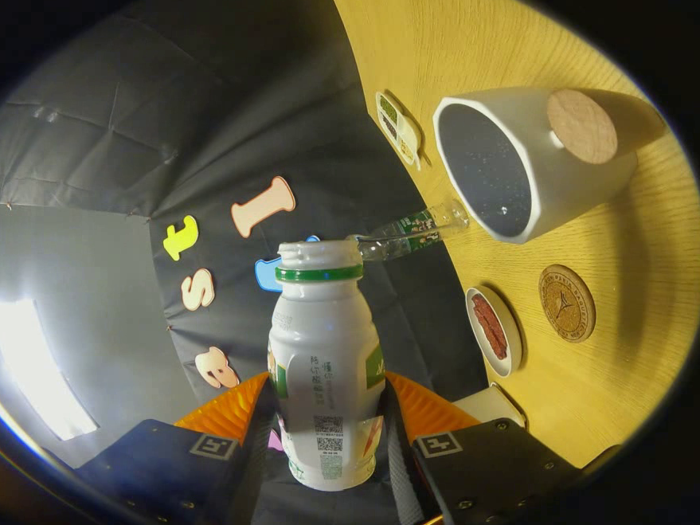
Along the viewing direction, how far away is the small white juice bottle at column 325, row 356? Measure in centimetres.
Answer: 9.4
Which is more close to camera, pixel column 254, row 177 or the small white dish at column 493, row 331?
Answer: small white dish at column 493, row 331
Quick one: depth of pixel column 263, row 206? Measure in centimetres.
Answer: 91.6
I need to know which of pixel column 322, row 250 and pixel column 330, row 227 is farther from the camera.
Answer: pixel column 330, row 227
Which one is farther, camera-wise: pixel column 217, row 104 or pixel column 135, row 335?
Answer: pixel column 135, row 335
